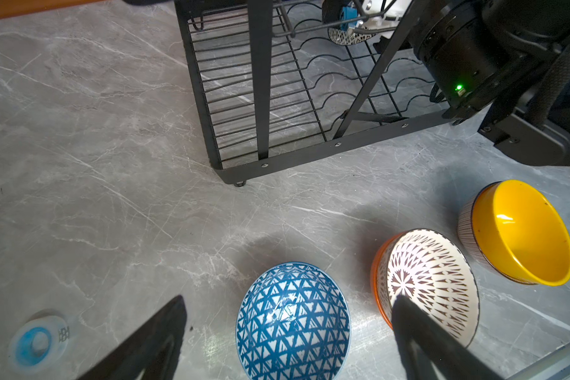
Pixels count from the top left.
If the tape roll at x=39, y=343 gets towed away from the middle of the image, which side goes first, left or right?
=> left
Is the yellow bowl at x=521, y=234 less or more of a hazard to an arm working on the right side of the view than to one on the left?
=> more
